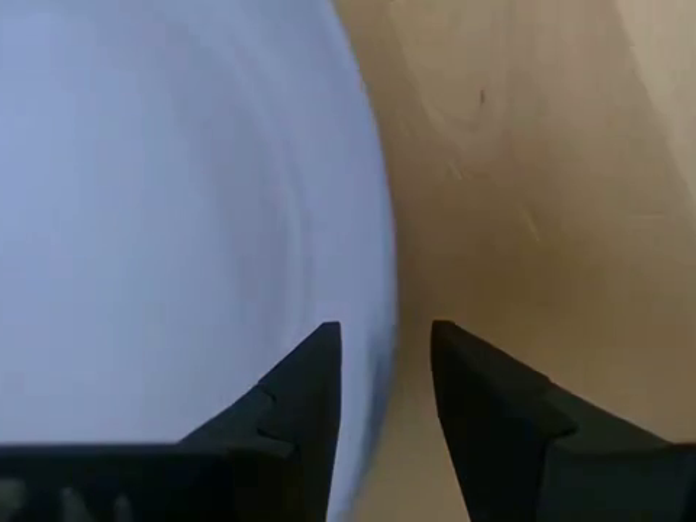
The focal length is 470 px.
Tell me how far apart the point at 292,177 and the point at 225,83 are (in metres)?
0.03

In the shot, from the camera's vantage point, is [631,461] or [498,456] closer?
[631,461]

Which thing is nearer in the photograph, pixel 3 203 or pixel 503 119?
pixel 503 119

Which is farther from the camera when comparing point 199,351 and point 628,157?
point 199,351

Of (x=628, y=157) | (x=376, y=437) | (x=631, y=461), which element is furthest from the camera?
(x=376, y=437)

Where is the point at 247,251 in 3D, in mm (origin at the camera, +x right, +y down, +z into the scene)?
(-28, -3, 132)

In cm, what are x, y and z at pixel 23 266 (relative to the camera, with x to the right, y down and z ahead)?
(-10.7, 0.2, 15.4)

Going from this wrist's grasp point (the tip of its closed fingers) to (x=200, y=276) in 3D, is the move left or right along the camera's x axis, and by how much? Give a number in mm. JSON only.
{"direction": "left", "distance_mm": 53}

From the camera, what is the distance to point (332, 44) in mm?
121

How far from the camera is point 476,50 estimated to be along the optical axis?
11.3cm

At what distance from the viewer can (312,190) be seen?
0.411ft

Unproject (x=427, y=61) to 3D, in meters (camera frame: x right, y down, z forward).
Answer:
(0.020, -0.050, 0.117)

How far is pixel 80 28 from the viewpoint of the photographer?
139 millimetres

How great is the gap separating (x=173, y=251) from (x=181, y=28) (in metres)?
0.06

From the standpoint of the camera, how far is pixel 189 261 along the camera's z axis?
0.449 ft

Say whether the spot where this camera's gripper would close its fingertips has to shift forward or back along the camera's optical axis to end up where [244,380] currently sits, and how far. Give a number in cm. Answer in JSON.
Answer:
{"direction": "forward", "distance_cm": 2.5}

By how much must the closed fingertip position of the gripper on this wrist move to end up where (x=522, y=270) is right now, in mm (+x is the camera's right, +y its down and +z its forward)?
(31, -15, 2)

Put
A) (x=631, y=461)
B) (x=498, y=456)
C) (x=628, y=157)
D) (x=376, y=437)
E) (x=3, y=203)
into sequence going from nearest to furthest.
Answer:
(x=631, y=461), (x=498, y=456), (x=628, y=157), (x=376, y=437), (x=3, y=203)

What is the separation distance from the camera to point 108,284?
5.73 inches

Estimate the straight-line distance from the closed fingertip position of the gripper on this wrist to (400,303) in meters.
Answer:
0.01

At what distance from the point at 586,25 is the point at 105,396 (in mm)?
168

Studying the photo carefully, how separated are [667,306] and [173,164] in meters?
0.13

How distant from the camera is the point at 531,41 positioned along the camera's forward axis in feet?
0.36

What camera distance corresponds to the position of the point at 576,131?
10.7cm

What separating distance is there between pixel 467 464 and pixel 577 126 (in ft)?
0.25

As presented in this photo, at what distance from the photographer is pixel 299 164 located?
0.412 ft
